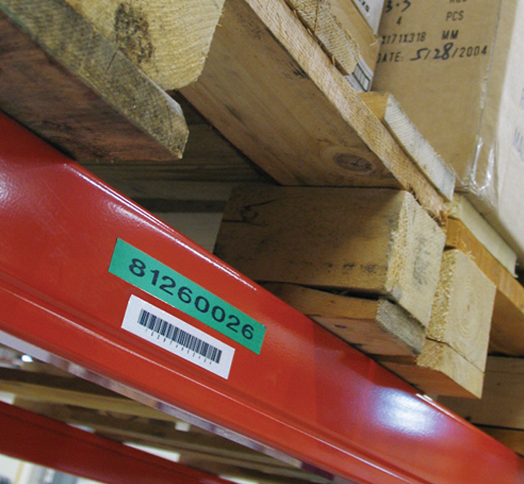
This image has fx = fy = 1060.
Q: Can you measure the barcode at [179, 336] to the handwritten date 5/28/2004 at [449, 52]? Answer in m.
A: 0.420 m
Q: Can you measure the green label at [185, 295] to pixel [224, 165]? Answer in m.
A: 0.225 m
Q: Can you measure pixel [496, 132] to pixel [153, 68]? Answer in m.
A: 0.412 m
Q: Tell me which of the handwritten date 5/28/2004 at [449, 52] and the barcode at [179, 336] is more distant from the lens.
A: the handwritten date 5/28/2004
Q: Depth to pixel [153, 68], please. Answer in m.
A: 0.531 m
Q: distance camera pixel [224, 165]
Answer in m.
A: 0.832 m
